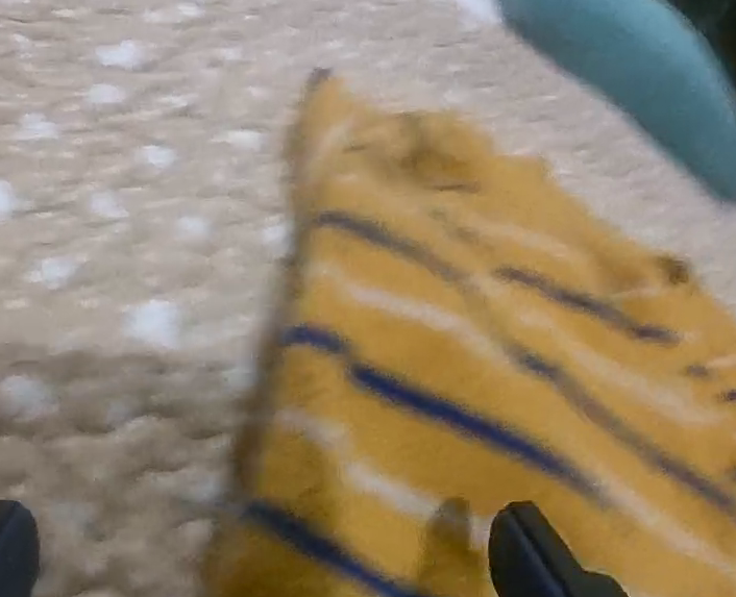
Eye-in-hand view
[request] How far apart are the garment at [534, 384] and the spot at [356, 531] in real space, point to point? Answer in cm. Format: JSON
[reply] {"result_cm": 7.6}
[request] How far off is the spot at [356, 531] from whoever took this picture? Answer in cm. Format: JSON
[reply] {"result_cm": 11.9}
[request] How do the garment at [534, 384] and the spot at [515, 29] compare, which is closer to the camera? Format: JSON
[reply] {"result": "garment at [534, 384]"}
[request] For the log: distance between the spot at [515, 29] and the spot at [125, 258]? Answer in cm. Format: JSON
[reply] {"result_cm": 66.1}
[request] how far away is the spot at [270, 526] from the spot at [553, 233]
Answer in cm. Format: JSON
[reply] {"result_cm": 18.6}
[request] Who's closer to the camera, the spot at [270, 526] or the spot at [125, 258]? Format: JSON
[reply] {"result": "spot at [270, 526]"}
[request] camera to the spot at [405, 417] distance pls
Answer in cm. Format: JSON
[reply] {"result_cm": 14.2}
